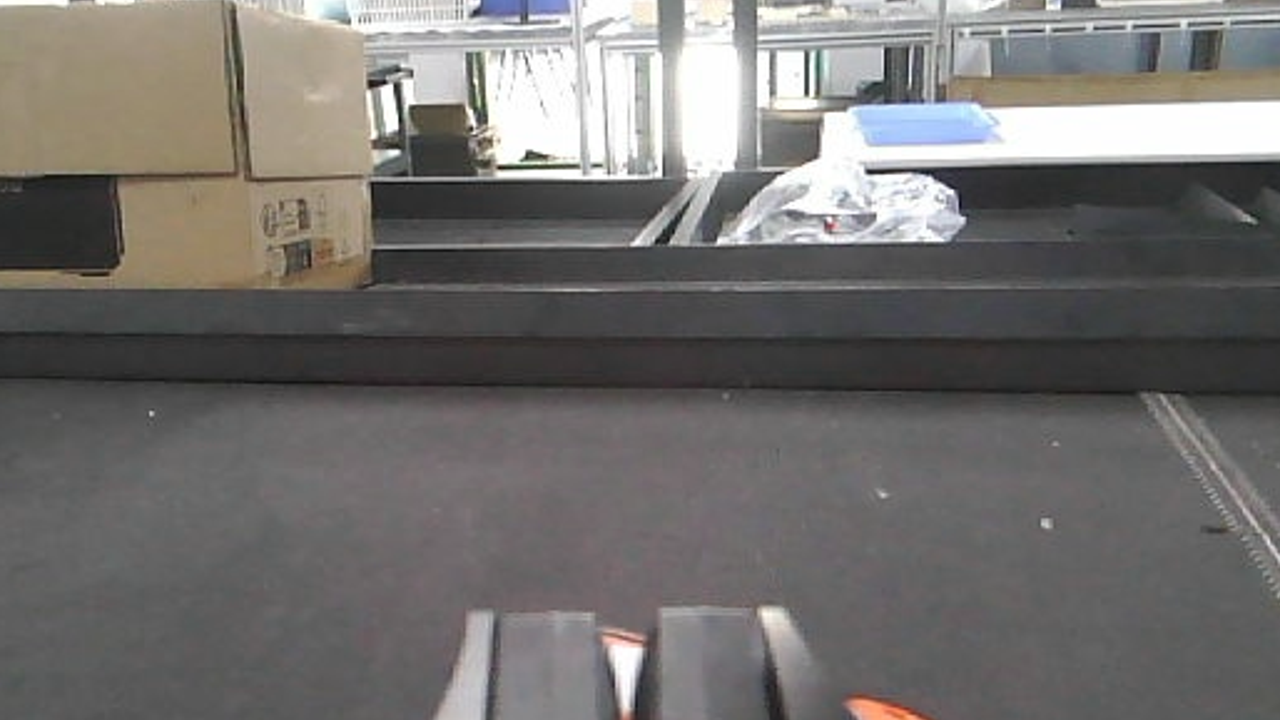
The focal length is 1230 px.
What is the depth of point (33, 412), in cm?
95.4
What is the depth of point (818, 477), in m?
0.770
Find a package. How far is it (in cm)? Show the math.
Position in the image: (818, 203)
Opposite edges: (753, 201), (957, 201)
Size in the image = 957 − 753 = 204 px
Real size ≈ 27.2 cm
Depth = focal length × real size ÷ size in the image = 1230 × 27.2 ÷ 204 = 164.0 cm
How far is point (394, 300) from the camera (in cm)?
94.9
